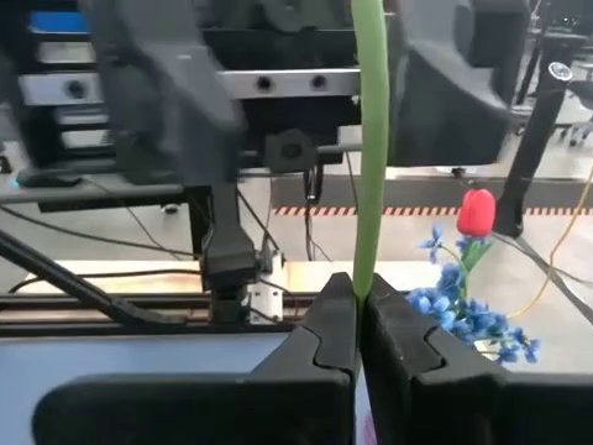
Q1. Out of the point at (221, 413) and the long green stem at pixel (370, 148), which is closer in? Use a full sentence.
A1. Comparing the point at (221, 413) and the long green stem at pixel (370, 148), the smaller distance from the camera belongs to the point at (221, 413).

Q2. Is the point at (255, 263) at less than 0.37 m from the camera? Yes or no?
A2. No.

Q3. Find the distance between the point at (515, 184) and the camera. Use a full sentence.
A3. The camera's distance to the point at (515, 184) comes out to 2.486 m.

